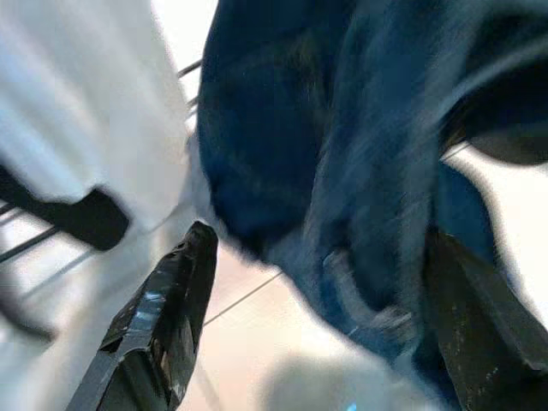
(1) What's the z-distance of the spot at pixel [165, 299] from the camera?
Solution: Approximately 7 centimeters.
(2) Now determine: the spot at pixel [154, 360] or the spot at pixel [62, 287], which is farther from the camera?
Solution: The more distant is the spot at pixel [62, 287].
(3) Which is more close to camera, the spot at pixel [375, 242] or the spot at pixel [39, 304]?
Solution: The spot at pixel [375, 242], by the look of it.
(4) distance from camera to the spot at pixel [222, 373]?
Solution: Around 67 centimeters.
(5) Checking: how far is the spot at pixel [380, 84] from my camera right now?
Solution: The spot at pixel [380, 84] sits about 9 centimeters away.
